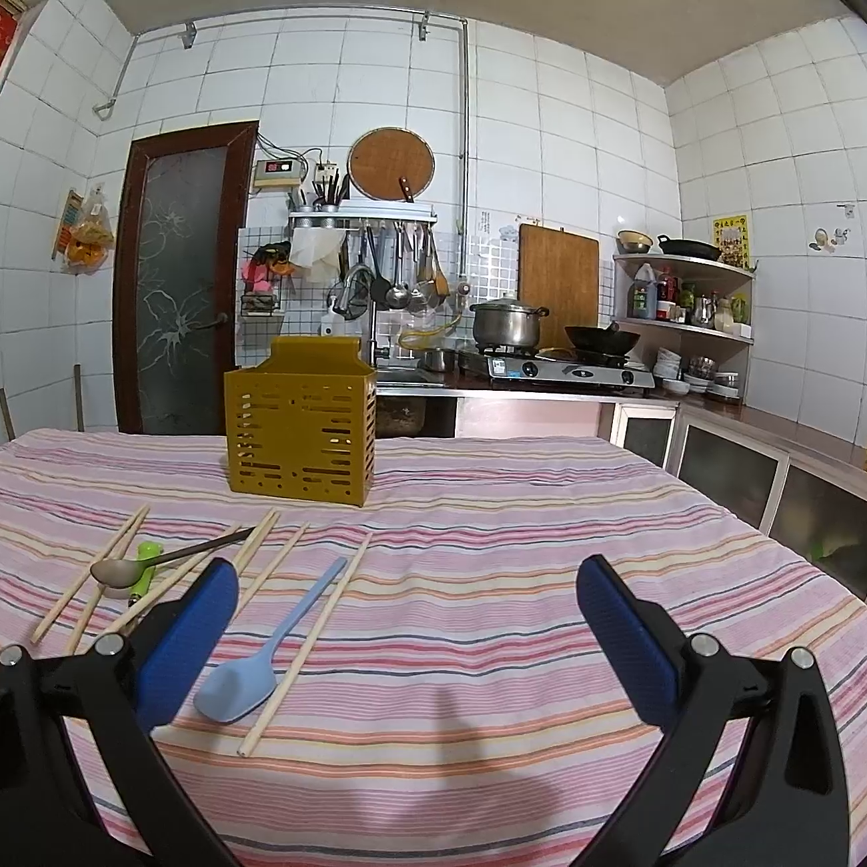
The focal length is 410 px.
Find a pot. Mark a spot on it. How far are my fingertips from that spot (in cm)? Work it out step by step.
Where the fingertips would meet: pixel (408, 551), depth ~ 12.9 cm
Pot: pixel (505, 320), depth ~ 134.5 cm
Ahead = object depth - fingertip depth = 134.5 - 12.9 = 121.6 cm
Right of the fingertips ~ 34.2 cm
Down from the fingertips ~ -44.1 cm
Total distance = sqrt(ahead**2 + right**2 + down**2) = sqrt(121.6**2 + 34.2**2 + (-44.1)**2) = 133.8 cm
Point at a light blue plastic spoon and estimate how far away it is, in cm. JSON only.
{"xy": [238, 684], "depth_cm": 17.4}
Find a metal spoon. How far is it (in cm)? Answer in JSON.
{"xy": [116, 573], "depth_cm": 22.1}
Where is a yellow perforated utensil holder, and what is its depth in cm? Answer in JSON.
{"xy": [301, 411], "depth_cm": 39.7}
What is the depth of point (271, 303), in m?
1.459
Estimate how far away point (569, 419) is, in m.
1.351
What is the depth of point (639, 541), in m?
0.323
